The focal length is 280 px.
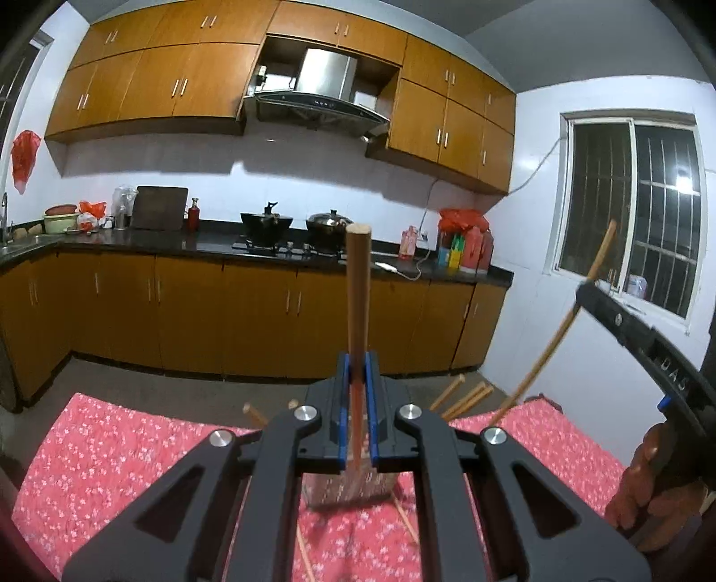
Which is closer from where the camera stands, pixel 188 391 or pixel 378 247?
pixel 188 391

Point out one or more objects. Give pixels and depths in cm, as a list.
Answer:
- wooden chopstick [358,287]: 8.8 cm
- perforated utensil holder [349,486]: 29.4 cm

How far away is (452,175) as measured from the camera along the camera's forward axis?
6.038ft

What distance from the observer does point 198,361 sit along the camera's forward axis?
132.5cm

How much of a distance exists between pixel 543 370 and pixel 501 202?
1.356 meters

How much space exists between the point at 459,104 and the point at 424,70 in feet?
1.166

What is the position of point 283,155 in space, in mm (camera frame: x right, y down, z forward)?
(-499, -926, 1656)

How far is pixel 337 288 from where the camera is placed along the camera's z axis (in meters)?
1.454

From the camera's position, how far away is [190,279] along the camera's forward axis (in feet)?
3.896

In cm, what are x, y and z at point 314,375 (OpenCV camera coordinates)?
(-25.6, 49.7, 158.6)

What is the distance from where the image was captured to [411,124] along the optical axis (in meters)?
1.495

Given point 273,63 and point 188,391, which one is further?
point 273,63

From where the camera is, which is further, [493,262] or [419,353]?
[493,262]

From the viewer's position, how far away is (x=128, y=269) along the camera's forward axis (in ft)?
3.438

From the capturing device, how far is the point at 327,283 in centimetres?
142.7

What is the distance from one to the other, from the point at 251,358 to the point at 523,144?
2.501 metres

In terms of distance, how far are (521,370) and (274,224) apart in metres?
1.908

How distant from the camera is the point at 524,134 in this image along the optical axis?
1660mm
